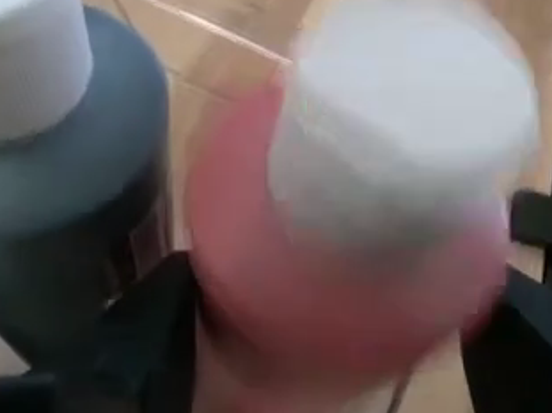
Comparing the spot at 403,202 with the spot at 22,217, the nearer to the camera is the spot at 403,202.
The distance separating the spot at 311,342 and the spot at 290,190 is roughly 2.2 centimetres.
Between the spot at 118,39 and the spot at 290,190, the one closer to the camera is the spot at 290,190.
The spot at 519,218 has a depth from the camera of 25.3 centimetres.
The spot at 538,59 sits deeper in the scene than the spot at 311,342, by 24.4 centimetres.
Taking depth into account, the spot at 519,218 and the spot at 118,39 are 21.0 centimetres apart.
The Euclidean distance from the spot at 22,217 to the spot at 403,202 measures 5.6 centimetres.
